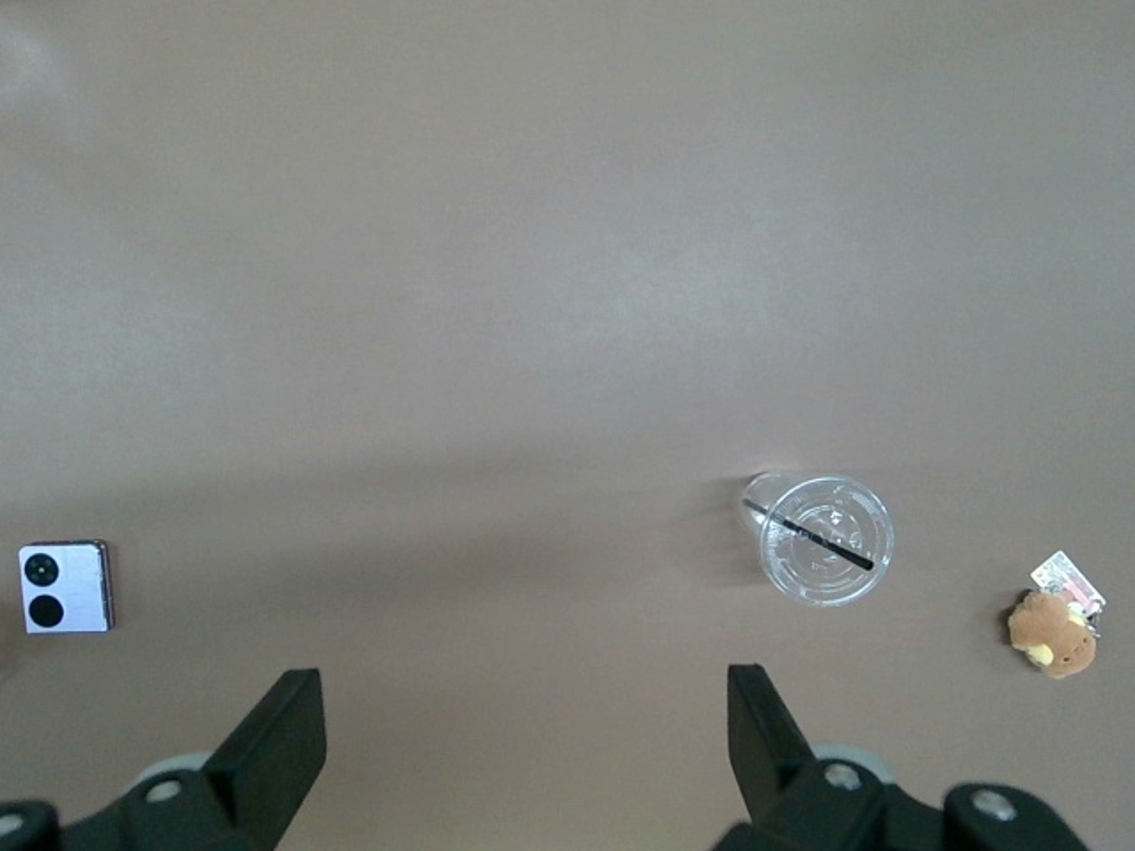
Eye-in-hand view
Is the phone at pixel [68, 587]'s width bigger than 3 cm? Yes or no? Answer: yes
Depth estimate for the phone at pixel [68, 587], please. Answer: The depth is 631 mm.
